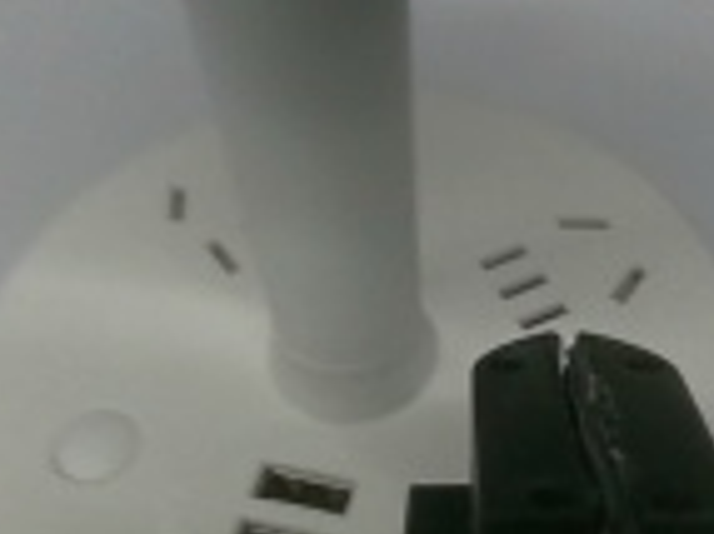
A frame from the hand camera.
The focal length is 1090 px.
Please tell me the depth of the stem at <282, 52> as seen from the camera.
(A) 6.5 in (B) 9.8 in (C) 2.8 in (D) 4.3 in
D
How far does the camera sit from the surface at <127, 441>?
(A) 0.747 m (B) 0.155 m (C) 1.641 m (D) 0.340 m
B
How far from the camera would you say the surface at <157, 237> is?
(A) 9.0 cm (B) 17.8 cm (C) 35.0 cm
B
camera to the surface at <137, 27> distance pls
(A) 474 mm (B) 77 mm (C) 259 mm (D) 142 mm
C
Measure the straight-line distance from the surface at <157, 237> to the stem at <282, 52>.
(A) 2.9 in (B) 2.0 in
A
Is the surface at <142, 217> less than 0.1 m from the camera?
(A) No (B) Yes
A
